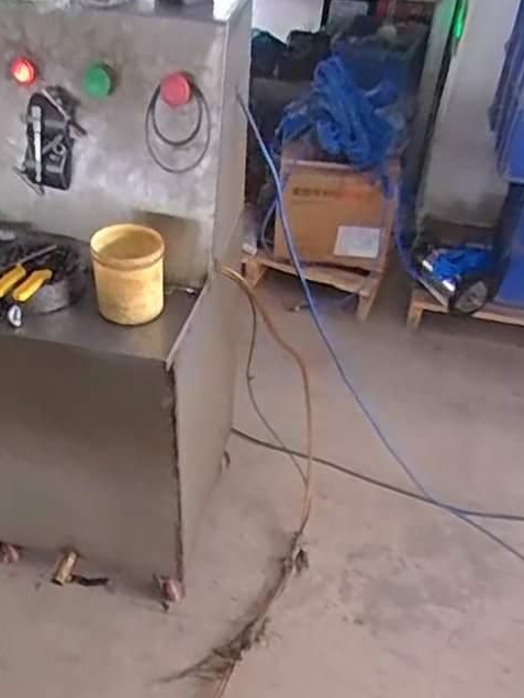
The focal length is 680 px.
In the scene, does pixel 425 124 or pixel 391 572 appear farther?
pixel 425 124

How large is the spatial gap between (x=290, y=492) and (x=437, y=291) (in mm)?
859

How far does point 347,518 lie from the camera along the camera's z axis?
1.64 meters

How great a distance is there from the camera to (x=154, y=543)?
1.30 m

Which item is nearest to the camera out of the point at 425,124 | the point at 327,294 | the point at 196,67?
the point at 196,67

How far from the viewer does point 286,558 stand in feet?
4.98

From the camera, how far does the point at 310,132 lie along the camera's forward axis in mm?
2244

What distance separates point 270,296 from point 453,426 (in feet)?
2.65

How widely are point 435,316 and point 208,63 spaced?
1.33 metres

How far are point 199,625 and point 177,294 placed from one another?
0.72m

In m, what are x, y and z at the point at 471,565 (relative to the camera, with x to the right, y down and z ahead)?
(0.486, 0.504, 1.549)

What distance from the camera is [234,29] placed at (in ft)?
3.32

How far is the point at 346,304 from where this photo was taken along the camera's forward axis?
2288mm

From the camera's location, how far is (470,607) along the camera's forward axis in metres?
1.47

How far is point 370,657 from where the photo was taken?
1357 millimetres

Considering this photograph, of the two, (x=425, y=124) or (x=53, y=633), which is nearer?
(x=53, y=633)

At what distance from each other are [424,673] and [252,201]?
1.56 m

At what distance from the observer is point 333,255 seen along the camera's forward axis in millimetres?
2378

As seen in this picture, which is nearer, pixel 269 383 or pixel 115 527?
pixel 115 527

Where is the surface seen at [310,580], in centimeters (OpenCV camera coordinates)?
(11.0, 52.1, 148.7)

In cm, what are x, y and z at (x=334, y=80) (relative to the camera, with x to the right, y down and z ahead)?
(23.0, -85.7, 232.9)

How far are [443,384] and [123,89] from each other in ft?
4.32

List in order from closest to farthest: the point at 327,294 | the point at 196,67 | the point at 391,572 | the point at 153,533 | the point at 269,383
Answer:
1. the point at 196,67
2. the point at 153,533
3. the point at 391,572
4. the point at 269,383
5. the point at 327,294
